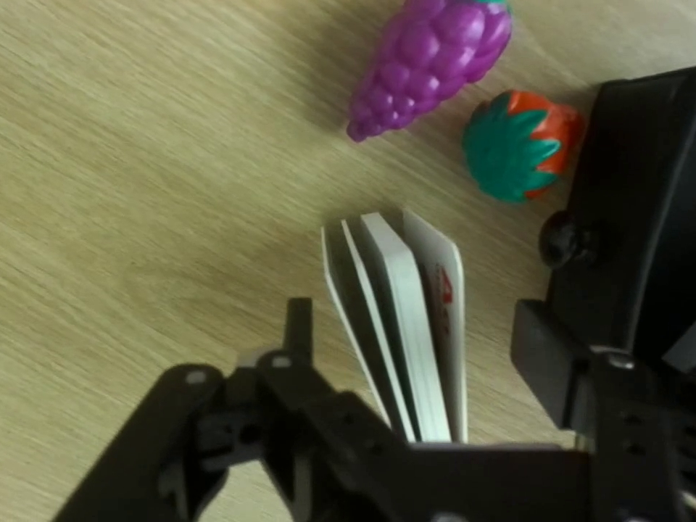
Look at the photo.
Pixel (550, 471) — depth? In millimetres, please. Roughly is fine.
Its depth is about 92 millimeters.
is pixel (6, 204) closer than 500 millimeters to the camera
Yes or no?
yes
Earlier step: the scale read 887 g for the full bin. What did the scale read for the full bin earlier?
887 g
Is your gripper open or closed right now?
My gripper is open, with its jaws apart.
Tell me the distance from the camera to the point located at (412, 326). In millimetres, please. Roughly is fine.
157 millimeters from the camera.
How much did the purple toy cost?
I can't tell its price from a photo.
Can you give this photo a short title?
Toy fruit and cards on a table
